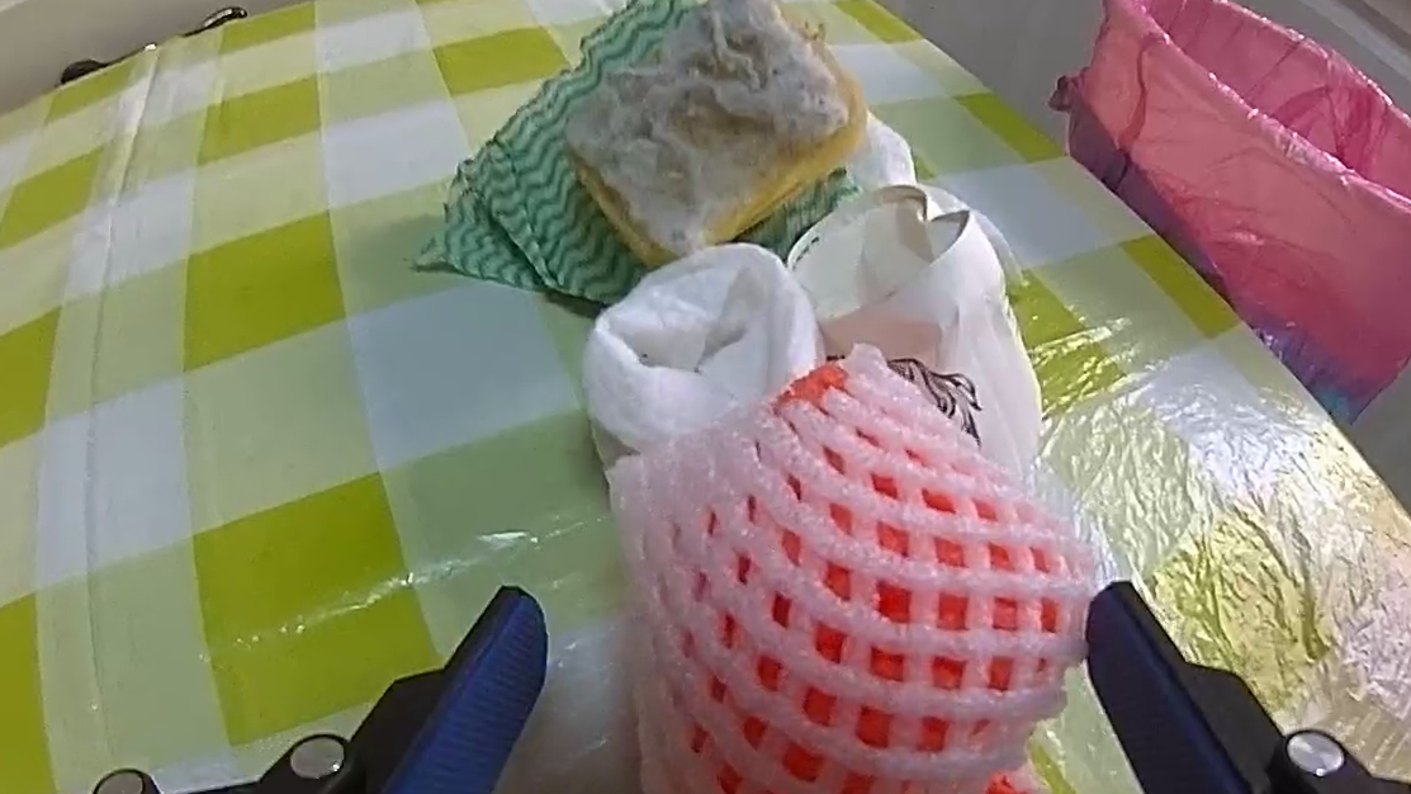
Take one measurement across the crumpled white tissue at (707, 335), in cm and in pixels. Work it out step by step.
Actual size ≈ 5.1 cm
Edge pixels: (585, 400), (800, 287)
Apparent size = √((800 − 585)² + (400 − 287)²) = 243 px
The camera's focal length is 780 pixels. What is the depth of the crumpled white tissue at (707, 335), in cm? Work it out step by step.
Distance = focal length × actual size / apparent size = 780 × 5.1 / 243 = 16.4 cm
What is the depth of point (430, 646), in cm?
15.3
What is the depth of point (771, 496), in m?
0.110
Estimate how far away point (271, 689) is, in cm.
13.5
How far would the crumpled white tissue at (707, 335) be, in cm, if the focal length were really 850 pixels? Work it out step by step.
Distance = focal length × actual size / apparent size = 850 × 5.1 / 243 = 17.8 cm
